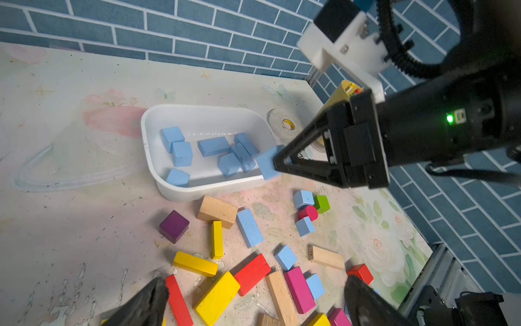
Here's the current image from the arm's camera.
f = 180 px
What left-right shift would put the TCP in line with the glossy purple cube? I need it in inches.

left by 4.5 in

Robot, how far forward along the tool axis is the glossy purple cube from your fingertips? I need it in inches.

5.4 in

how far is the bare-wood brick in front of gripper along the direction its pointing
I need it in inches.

6.9 in

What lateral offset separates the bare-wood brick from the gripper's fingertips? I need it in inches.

left by 2.4 in

